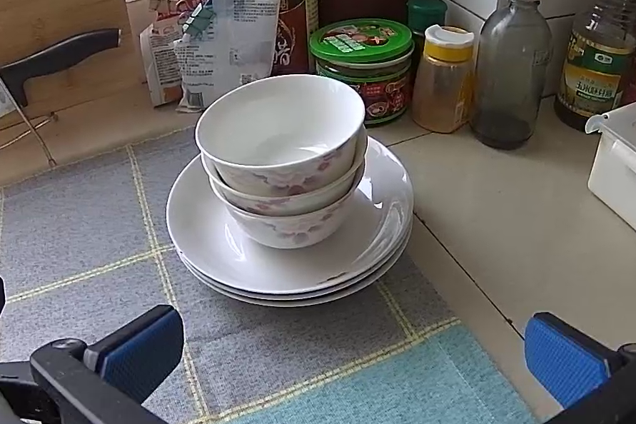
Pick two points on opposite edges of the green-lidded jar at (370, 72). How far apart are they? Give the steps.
True span ≈ 9.0 cm
Opposite edges: (317, 72), (410, 72)
Span in pixels = 410 - 317 = 93 px
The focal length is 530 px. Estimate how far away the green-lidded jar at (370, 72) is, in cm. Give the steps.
Depth = focal length · true span / span in pixels = 530 · 9.0 / 93 = 51.3 cm
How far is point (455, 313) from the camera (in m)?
0.360
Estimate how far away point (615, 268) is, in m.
0.387
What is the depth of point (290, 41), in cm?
53.5
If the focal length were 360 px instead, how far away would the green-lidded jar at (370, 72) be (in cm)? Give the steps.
Depth = focal length · true span / span in pixels = 360 · 9.0 / 93 = 34.8 cm
